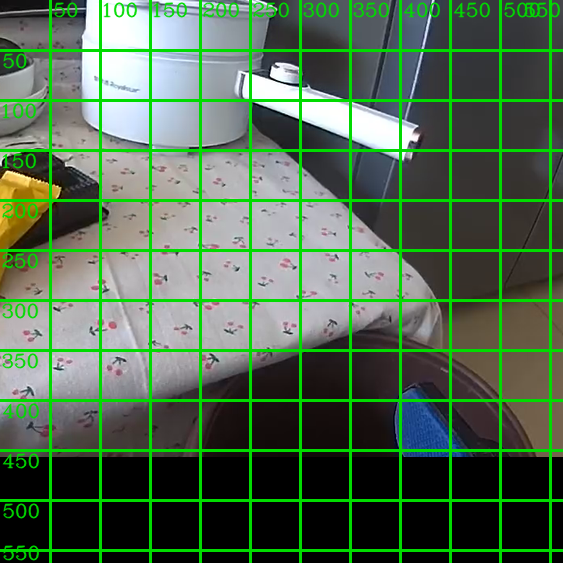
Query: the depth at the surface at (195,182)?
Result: 0.508 metres
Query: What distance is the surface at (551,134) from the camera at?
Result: 0.736 metres
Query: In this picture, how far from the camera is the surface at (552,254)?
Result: 0.976 metres
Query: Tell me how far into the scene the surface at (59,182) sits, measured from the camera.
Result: 0.384 metres
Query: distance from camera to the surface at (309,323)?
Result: 0.348 metres
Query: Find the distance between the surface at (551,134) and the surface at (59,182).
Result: 0.739 metres
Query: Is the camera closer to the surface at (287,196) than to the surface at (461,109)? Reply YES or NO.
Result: YES
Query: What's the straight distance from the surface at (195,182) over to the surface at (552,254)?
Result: 0.837 metres
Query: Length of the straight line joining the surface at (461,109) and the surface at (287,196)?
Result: 0.273 metres
